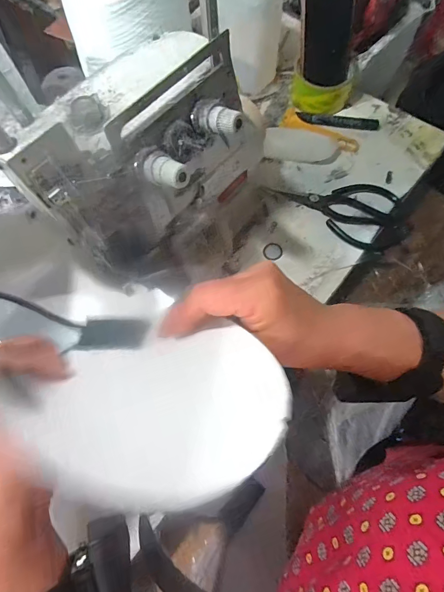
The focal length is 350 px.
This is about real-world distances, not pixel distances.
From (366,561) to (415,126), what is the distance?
0.554 metres

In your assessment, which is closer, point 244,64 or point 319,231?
point 319,231

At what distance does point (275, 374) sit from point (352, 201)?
35.9cm

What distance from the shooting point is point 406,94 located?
594mm

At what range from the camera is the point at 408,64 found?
698 millimetres

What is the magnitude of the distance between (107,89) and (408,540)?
0.380 m

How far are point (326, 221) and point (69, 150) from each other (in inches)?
13.18

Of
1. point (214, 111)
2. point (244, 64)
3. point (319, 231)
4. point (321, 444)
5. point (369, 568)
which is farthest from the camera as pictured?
point (244, 64)

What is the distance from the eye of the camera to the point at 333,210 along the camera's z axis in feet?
1.560

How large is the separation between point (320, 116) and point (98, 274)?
1.330ft

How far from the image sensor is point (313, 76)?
1.713 feet

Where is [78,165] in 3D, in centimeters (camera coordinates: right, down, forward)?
(-10.2, -9.3, 24.7)

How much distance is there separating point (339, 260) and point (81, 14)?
46.6 centimetres

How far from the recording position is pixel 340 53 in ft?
1.652

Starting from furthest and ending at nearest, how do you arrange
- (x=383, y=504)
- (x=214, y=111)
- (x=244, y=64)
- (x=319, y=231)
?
(x=244, y=64) → (x=319, y=231) → (x=214, y=111) → (x=383, y=504)

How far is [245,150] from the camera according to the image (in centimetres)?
38.5

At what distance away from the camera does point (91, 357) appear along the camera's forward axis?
0.269 metres

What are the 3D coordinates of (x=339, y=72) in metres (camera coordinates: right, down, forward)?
(0.174, -0.333, 0.517)

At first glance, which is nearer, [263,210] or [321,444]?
[321,444]

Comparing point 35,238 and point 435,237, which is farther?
point 435,237

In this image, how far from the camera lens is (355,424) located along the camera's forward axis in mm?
424

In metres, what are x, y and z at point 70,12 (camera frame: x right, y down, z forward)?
(-0.200, -0.375, 0.459)

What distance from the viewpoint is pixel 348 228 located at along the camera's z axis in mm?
465
